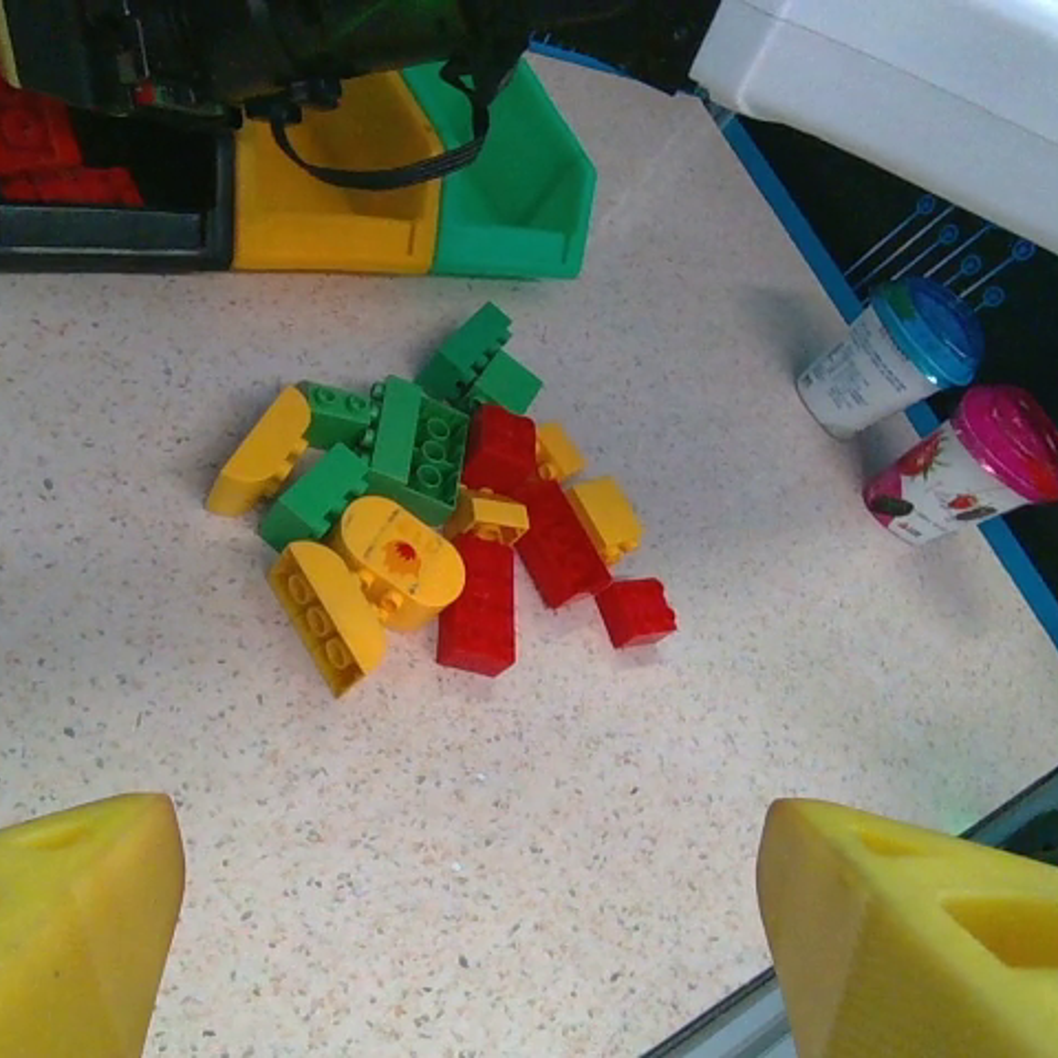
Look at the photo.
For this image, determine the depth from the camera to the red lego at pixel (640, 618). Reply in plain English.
The red lego at pixel (640, 618) lies at roughly 45.0 centimeters from the camera.
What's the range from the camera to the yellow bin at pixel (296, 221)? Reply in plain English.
The depth of the yellow bin at pixel (296, 221) is 43.6 centimeters.
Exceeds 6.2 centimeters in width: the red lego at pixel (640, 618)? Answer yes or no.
no
